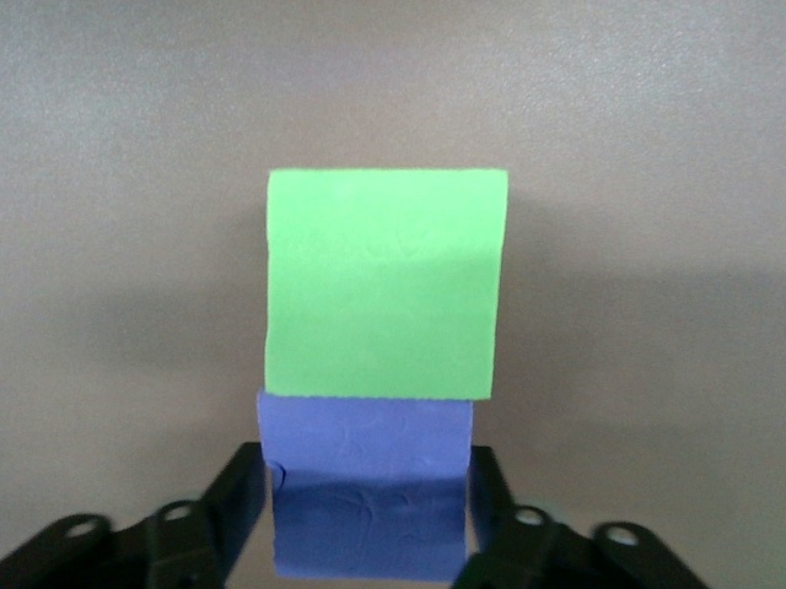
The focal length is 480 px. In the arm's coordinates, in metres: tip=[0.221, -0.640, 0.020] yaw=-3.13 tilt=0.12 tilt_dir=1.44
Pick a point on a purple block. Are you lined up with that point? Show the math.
Purple block: at (370, 471)
Where the gripper would land: (366, 479)
Gap right in the image ≈ 0.003 m
Gap up in the image ≈ 0.020 m
Image right, in the arm's axes = (cos(yaw), sin(yaw)) = (cos(-3.13), sin(-3.13)) = (-1.000, -0.012)
Image up, in the arm's axes = (-sin(yaw), cos(yaw)) = (0.012, -1.000)
Move = gap right × image right + gap up × image up = 0.003 × (-1.000, -0.012) + 0.020 × (0.012, -1.000) = (-0.003, -0.020) m
New position = tip + move = (0.221, -0.640) + (-0.003, -0.020) = (0.218, -0.660) m
Distance to move = √((-0.003)² + (-0.020)²) = 0.02022 m
Lined up (within 0.02 m)? 0.02022 ≥ 0.02, so no
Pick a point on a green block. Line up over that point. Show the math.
Green block: at (383, 269)
Where the gripper would land: (366, 479)
Gap right in the image ≈ 0.009 m
Gap up in the image ≈ 0.078 m
Image right, in the arm's axes = (cos(yaw), sin(yaw)) = (cos(-3.13), sin(-3.13)) = (-1.000, -0.012)
Image up, in the arm's axes = (-sin(yaw), cos(yaw)) = (0.012, -1.000)
Move = gap right × image right + gap up × image up = 0.009 × (-1.000, -0.012) + 0.078 × (0.012, -1.000) = (-0.008, -0.078) m
New position = tip + move = (0.221, -0.640) + (-0.008, -0.078) = (0.213, -0.718) m
Distance to move = √((-0.008)² + (-0.078)²) = 0.078 m
Lined up to begin with (within 0.02 m)? 0.078 ≥ 0.02, so no
